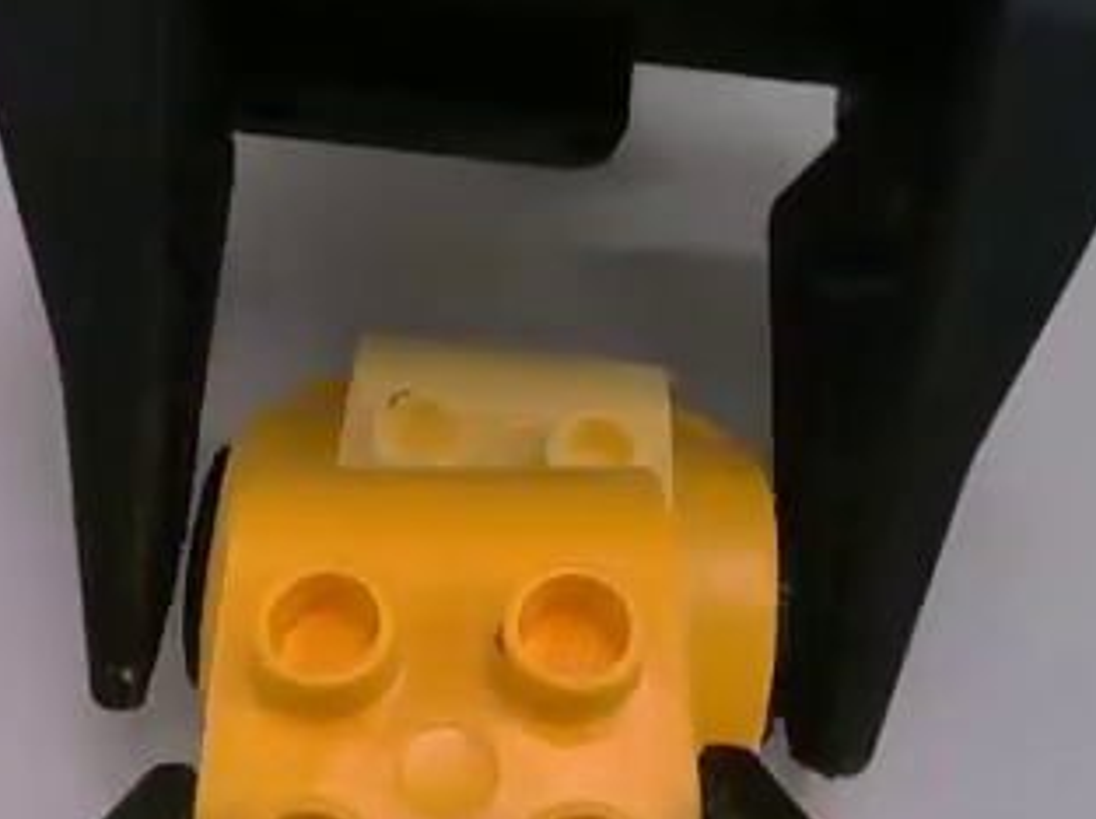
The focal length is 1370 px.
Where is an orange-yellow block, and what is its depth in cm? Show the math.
Position in the image: (446, 715)
Edges: (202, 746), (697, 787)
Span in pixels = sqrt((697 - 202)^2 + (787 - 746)^2) = 497 px
Actual span: about 3.2 cm
Distance = focal length * actual span / span in pixels = 1370 * 3.2 / 497 = 8.8 cm
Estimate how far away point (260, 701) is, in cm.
8.9
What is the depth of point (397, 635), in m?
0.090
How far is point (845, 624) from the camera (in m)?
0.133
